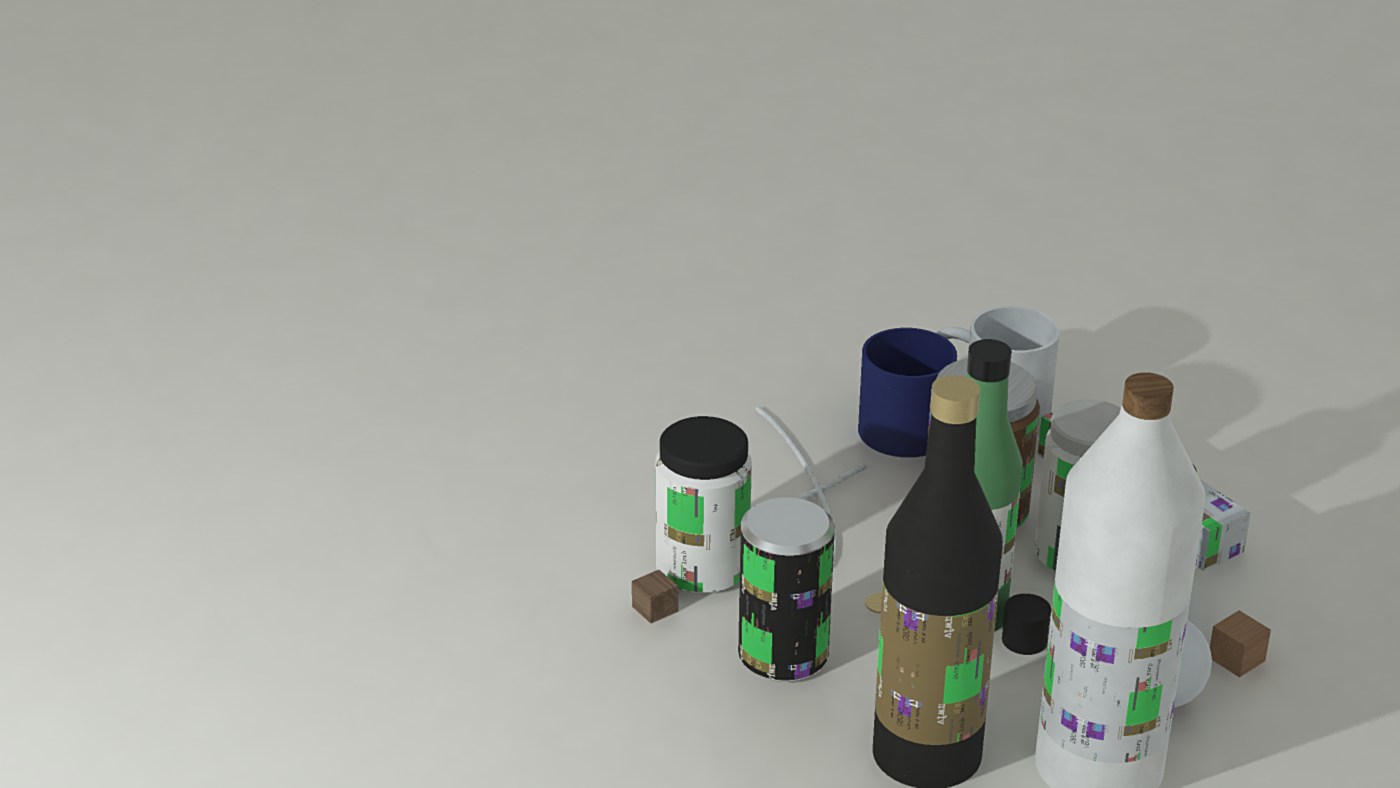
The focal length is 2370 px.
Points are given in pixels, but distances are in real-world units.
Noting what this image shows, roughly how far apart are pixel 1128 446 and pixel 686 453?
382 millimetres

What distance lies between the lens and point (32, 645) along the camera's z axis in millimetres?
1736

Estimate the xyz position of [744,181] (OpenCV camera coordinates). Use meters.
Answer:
(0.044, -0.210, 2.346)

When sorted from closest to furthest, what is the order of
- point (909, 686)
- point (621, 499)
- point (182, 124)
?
point (909, 686) → point (621, 499) → point (182, 124)

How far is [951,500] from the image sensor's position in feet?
4.938

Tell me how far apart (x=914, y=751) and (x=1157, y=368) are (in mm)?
591

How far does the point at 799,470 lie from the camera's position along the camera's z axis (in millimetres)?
1930

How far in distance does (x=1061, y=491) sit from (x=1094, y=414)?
6.3 cm

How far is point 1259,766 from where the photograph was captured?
1.637 meters

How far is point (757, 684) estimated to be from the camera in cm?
170.5

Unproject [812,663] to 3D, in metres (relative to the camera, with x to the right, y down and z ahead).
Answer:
(0.081, 0.193, 1.702)

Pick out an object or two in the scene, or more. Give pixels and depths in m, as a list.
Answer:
- cap [1026,624]: 1.720 m
- bottle [938,607]: 1.529 m

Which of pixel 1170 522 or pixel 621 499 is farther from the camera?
pixel 621 499

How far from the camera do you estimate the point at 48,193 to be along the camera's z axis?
7.595 ft

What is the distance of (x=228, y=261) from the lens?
220.7 cm

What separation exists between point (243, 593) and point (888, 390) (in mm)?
535

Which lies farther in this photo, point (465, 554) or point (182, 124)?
point (182, 124)

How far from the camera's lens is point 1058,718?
158.4 centimetres
